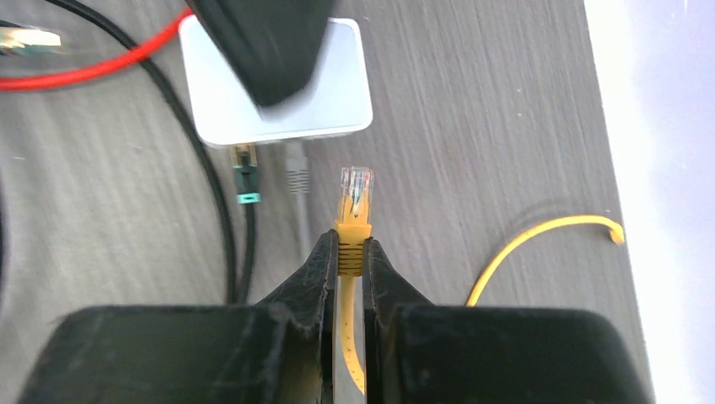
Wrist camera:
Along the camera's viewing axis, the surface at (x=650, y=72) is thirteen inches out.
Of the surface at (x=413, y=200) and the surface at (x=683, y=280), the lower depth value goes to the surface at (x=413, y=200).
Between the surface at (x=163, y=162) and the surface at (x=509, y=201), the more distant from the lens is the surface at (x=509, y=201).
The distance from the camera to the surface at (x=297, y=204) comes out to nine inches.
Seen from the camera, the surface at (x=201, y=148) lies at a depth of eight inches.
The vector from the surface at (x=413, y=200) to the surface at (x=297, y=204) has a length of three inches.
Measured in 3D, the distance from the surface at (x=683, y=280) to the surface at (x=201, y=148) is seventeen inches.
